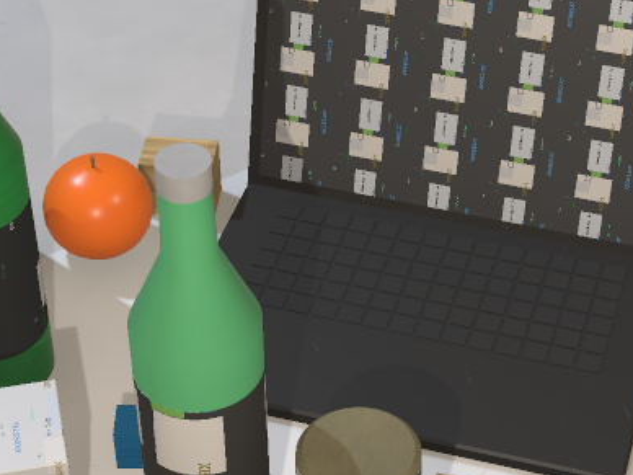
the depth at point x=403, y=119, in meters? Approx. 1.34 meters.
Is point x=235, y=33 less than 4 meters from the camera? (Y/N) Y.
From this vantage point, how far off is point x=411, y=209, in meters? Approx. 1.37 meters.
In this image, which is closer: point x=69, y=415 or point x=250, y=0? Point x=69, y=415.
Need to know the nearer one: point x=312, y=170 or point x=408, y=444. Point x=408, y=444.
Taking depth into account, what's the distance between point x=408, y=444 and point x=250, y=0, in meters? Approx. 0.65 meters.
